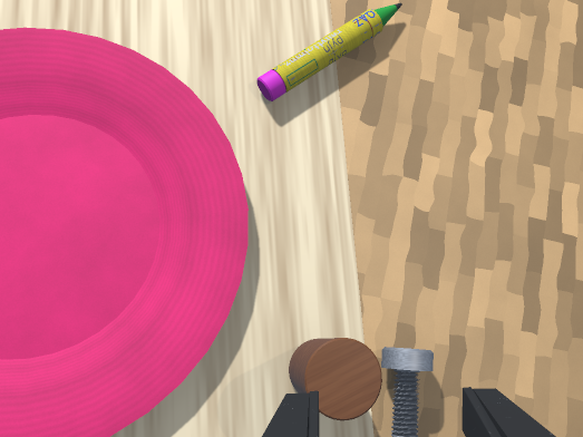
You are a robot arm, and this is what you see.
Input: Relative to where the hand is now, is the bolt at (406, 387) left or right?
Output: Right.
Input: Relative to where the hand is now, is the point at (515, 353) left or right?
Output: Right.
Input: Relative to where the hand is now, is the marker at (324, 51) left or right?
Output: Left.
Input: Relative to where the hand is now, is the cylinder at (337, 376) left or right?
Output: Left.
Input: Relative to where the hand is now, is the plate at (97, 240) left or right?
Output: Left.
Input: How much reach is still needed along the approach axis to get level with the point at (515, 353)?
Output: Roughly 8.0in.
